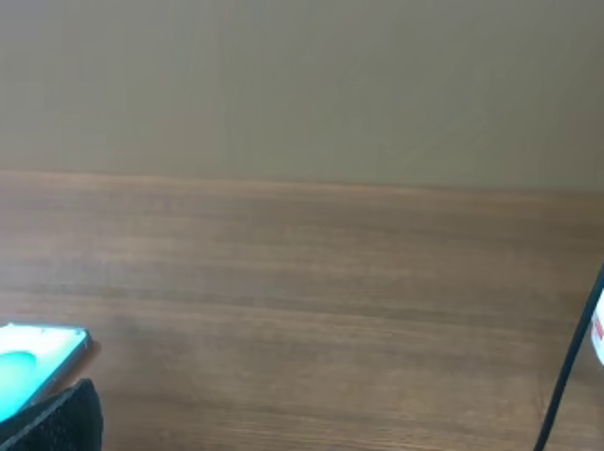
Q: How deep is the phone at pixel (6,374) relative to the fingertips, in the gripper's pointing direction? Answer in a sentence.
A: The forward offset of the phone at pixel (6,374) from the gripper's fingertips along the gripper's axis is 20.8 cm.
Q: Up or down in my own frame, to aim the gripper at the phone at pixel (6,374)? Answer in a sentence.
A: In the gripper's own frame, the vertical direction toward the phone at pixel (6,374) is down.
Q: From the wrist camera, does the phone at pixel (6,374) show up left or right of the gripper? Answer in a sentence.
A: The lateral correction needed for the phone at pixel (6,374) is to the left.
